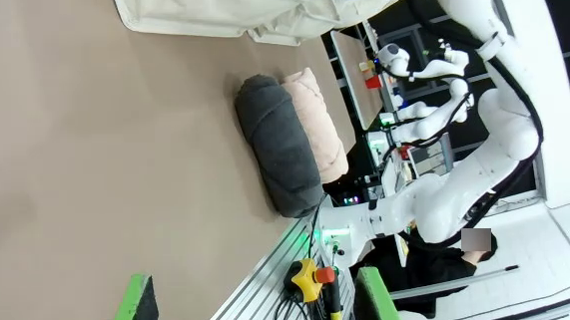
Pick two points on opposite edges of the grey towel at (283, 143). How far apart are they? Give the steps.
Actual span ~ 7.8 cm
Endpoints: (254, 155), (305, 135)
Apparent span = sqrt((305 - 254)**2 + (155 - 135)**2) = 55 px
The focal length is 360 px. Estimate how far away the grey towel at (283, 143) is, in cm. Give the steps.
Depth = focal length * actual span / apparent span = 360 * 7.8 / 55 = 51.1 cm
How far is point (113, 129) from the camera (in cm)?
30.9
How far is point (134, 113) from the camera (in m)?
0.336
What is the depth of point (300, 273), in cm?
80.3
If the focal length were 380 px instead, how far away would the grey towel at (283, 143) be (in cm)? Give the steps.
Depth = focal length * actual span / apparent span = 380 * 7.8 / 55 = 53.9 cm
